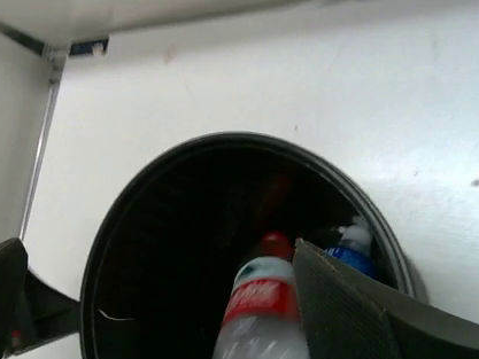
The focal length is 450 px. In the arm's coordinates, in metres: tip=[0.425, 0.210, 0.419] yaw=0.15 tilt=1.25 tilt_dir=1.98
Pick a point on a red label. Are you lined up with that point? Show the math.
Red label: at (260, 296)
Spot straight below the gripper: (405, 302)
Gap right in the image ≈ -0.069 m
Gap up in the image ≈ -0.002 m
Image right, in the arm's axes = (cos(yaw), sin(yaw)) = (cos(0.15), sin(0.15)) = (0.989, 0.149)
Image up, in the arm's axes = (-sin(yaw), cos(yaw)) = (-0.149, 0.989)
Move = gap right × image right + gap up × image up = -0.069 × (0.989, 0.149) + (-0.002) × (-0.149, 0.989) = (-0.068, -0.012) m
Goal = tip + move = (0.425, 0.210) + (-0.068, -0.012) = (0.357, 0.198) m
Length of the move = √((-0.068)² + (-0.012)²) = 0.069 m
Lined up (within 0.02 m)? 0.069 ≥ 0.02, so no
